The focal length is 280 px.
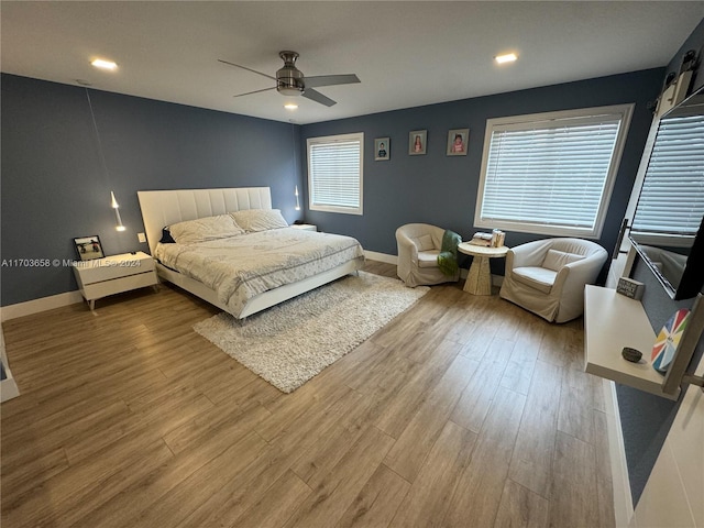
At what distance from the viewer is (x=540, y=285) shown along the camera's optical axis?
9.52 ft

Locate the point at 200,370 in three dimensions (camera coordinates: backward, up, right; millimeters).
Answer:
(-2184, -840, -1197)

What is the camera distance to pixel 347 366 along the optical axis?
2.24 meters

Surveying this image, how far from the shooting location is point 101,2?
1623 mm

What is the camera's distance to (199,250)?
3344 mm

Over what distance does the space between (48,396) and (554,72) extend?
501cm

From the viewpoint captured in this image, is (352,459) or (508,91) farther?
(508,91)

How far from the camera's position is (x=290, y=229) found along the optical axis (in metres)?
4.65

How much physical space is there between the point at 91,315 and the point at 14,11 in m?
2.61

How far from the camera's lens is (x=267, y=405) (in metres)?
1.86

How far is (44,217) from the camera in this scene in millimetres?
3000

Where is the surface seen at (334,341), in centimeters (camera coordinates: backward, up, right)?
(-256, -72, -16)

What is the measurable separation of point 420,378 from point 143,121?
14.5 feet

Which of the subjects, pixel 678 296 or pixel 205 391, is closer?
pixel 678 296

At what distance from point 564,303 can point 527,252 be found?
729mm

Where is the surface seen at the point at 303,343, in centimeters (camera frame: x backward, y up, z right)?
(-252, -73, -45)

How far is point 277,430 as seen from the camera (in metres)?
1.68

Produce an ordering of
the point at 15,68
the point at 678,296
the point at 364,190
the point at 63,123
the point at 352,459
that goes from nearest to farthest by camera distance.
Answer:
1. the point at 678,296
2. the point at 352,459
3. the point at 15,68
4. the point at 63,123
5. the point at 364,190

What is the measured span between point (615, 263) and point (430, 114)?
2892mm

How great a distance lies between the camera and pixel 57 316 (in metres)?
3.00

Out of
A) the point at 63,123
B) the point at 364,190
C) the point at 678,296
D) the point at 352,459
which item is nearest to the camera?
the point at 678,296

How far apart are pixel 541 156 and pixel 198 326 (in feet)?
14.3

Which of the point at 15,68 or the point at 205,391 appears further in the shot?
the point at 15,68
